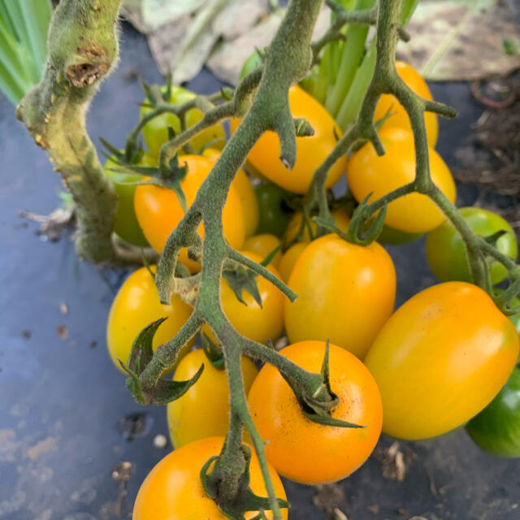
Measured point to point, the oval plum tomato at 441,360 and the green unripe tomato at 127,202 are 125 mm apart.
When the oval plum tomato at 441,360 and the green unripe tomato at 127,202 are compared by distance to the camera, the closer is the oval plum tomato.
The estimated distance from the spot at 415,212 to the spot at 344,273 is 38 mm.
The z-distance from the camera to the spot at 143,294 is 229 mm.
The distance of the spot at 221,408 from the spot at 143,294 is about 43 mm.
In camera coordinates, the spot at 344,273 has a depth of 210 mm.
